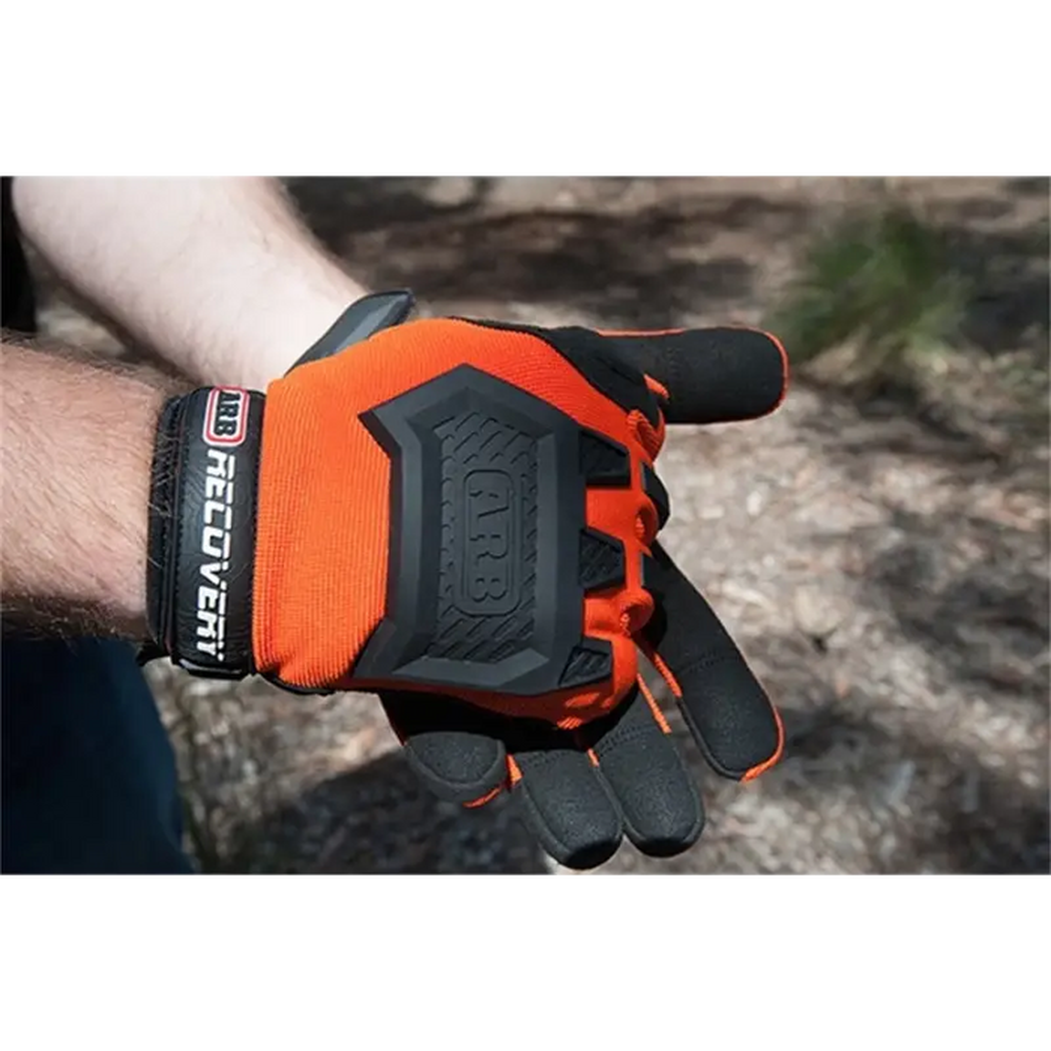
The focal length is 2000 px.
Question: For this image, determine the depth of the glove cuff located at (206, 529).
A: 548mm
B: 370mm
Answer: A

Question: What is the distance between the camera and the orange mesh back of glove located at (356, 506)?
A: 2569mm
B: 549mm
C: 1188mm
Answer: B

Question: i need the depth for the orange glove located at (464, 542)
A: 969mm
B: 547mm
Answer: B

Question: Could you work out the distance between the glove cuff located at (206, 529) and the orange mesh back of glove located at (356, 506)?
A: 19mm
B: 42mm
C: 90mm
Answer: B

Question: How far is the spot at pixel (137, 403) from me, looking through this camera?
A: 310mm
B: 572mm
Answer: B

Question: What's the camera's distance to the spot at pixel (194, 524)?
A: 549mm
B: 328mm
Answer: A

